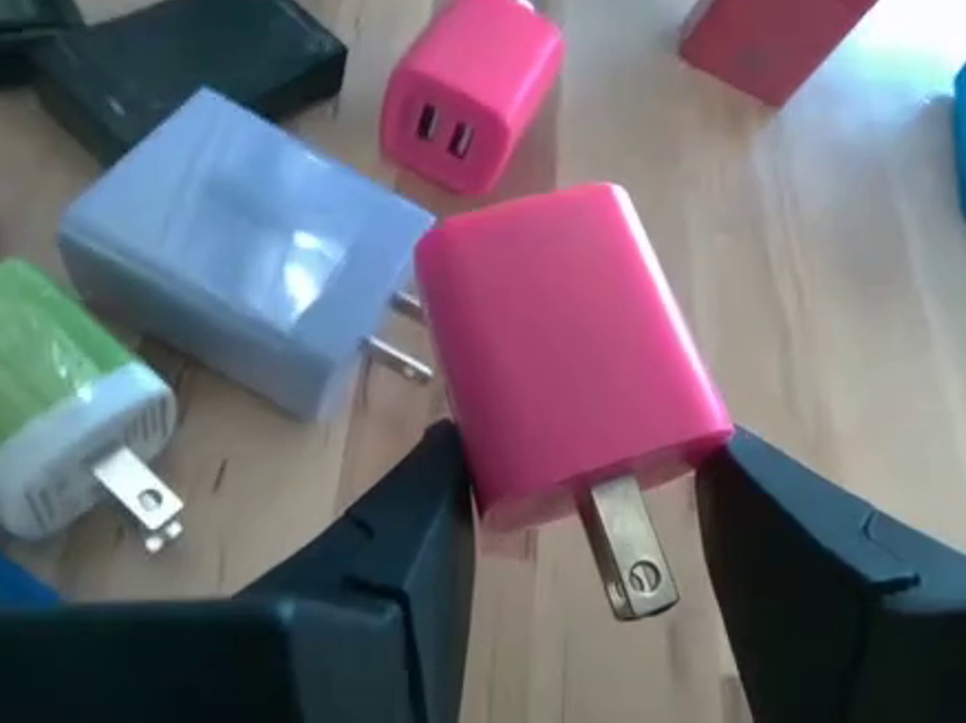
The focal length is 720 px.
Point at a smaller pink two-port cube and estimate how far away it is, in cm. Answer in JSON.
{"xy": [468, 82], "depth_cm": 16.9}
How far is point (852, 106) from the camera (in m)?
0.283
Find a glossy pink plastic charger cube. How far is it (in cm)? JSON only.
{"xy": [572, 349], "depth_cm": 9.0}
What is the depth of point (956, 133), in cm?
30.1
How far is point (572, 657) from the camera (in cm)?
14.7
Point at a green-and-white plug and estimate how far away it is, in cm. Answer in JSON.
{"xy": [9, 380], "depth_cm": 10.8}
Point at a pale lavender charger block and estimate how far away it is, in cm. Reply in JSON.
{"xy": [243, 261], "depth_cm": 13.4}
